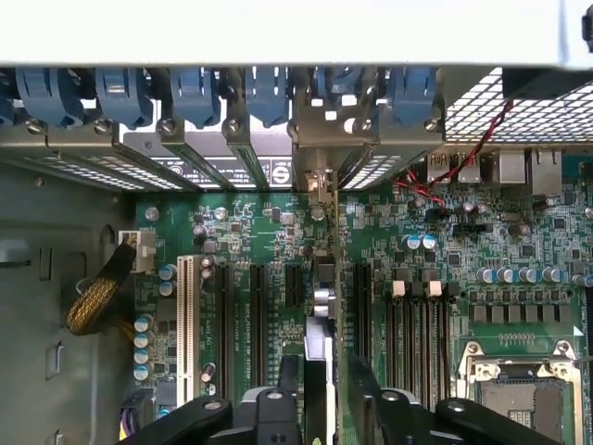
the point at x=25, y=368 z-depth: 0.140 metres.
true distance the processor socket located at x=519, y=393 to the green motherboard located at x=268, y=231: 0.180 metres.
the green motherboard located at x=268, y=231 observed depth: 0.222 metres.
estimated depth of the processor socket located at x=519, y=393: 0.216 metres.
camera range to the point at x=296, y=191: 0.222 metres.
